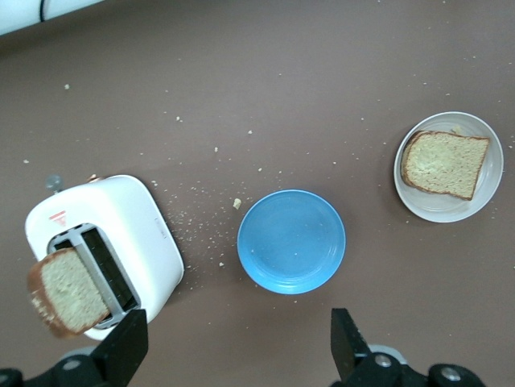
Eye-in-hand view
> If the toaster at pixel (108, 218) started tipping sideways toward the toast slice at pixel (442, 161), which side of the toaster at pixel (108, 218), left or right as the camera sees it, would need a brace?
right
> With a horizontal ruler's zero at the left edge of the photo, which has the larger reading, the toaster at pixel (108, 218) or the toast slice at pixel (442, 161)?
the toast slice
